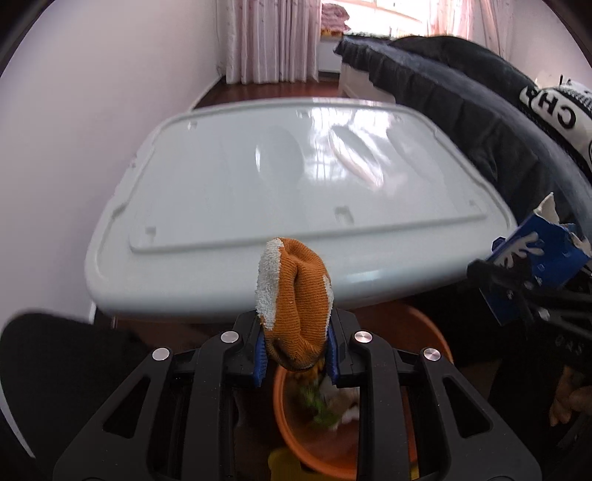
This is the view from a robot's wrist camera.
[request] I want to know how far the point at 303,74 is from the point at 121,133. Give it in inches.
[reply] 64.7 inches
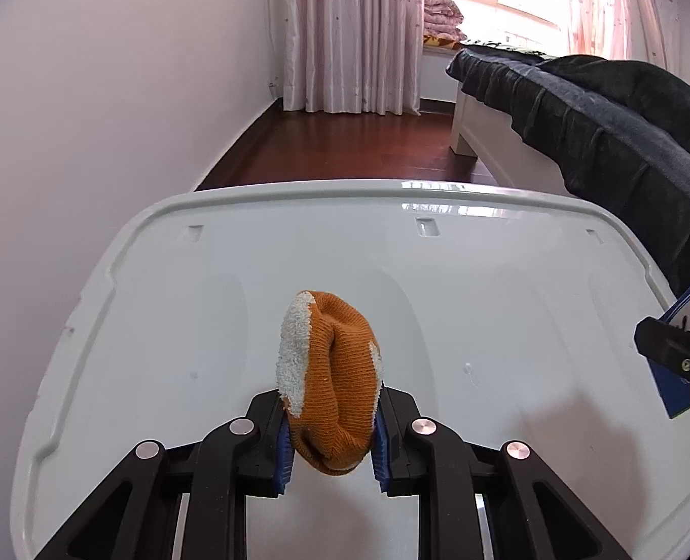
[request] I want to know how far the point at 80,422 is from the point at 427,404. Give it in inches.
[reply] 9.3 inches
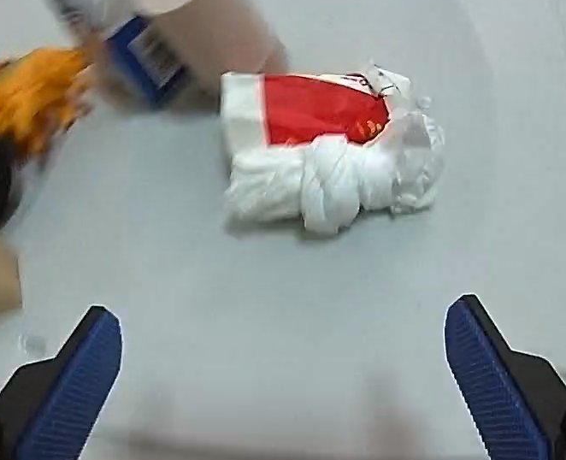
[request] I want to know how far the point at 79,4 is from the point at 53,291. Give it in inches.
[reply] 5.7 inches
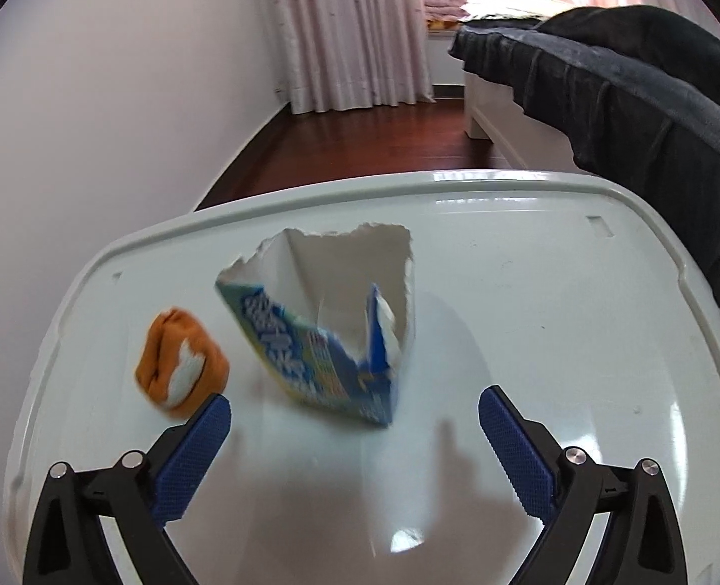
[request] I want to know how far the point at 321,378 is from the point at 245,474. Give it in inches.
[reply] 2.9 inches
